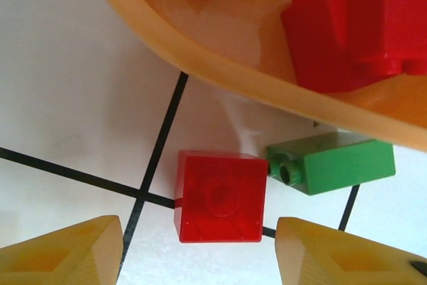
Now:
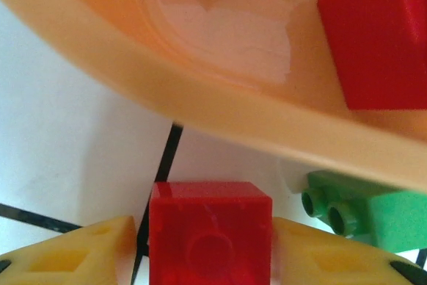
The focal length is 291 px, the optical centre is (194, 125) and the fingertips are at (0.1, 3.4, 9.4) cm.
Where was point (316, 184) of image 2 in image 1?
[273, 152]
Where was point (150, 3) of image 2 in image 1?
[157, 5]
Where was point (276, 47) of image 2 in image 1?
[250, 42]
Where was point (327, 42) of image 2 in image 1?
[287, 41]
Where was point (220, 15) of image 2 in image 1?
[209, 18]
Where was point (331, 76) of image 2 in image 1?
[289, 64]
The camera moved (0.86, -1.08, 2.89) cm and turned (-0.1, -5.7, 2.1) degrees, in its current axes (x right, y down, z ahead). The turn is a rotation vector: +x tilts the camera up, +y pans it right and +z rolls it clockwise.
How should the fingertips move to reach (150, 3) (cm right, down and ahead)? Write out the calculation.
Same point in image 1: (157, 5)
Lens distortion: small
With the camera's turn undone = (157, 5) rotated by (0.1, 5.7, -2.1) degrees = (182, 6)
Parallax in x = 182 - 150 = 32 px
Pixels from centre = 182 - 194 = -12 px
Depth = (focal length × move right - pixels from centre × move ahead) / parallax = (291 × 0.86 - (-12) × 2.89) / 32 = (250.26 - (-34.68)) / 32 = 284.94 / 32 = 8.9 cm
Right of the camera = (x - centre x) × depth / focal length = (150 - 194) × 8.9 / 291 = -1.3 cm
Down from the camera = (y - centre y) × depth / focal length = (3 - 125) × 8.9 / 291 = -3.7 cm
From the fingertips = (right, down, depth) - fingertips = (-1.3, -3.7, 8.9) - (0.1, 3.4, 9.4) = (-1.4, -7.1, -0.5) cm
Is that point where the fingertips would close? no
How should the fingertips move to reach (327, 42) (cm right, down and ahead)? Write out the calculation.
Same point in image 1: (287, 41)
Lens distortion: small, but the parallax is too slight for a reliable depth
Depth by eye ≈ 9.6 cm
Right of the camera = (x - centre x) × depth / focal length = (327 - 194) × 9.6 / 291 = 4.4 cm
Down from the camera = (y - centre y) × depth / focal length = (42 - 125) × 9.6 / 291 = -2.7 cm
From the fingertips = (right, down, depth) - fingertips = (4.4, -2.7, 9.6) - (0.1, 3.4, 9.4) = (4.3, -6.1, 0.2) cm
Is that point where the fingertips would close? no
